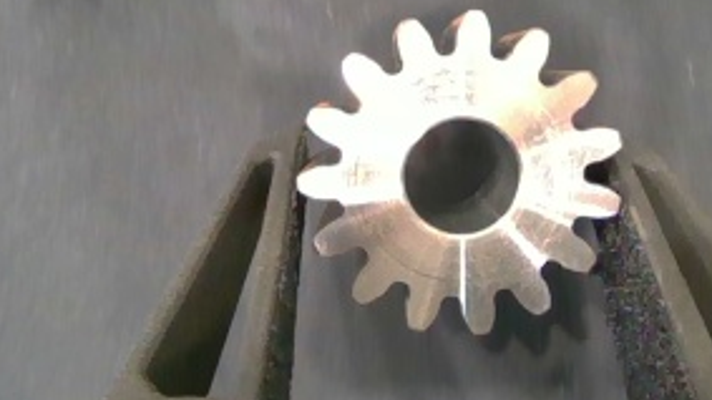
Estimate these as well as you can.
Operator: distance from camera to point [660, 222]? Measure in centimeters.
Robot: 10.2 cm.
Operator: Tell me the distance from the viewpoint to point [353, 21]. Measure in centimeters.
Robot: 14.4 cm.
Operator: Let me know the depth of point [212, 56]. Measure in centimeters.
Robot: 14.6 cm.
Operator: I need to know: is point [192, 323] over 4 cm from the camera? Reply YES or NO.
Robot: YES.
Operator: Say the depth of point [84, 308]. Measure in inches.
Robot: 6.0 in.
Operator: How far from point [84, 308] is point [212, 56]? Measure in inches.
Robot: 2.1 in.
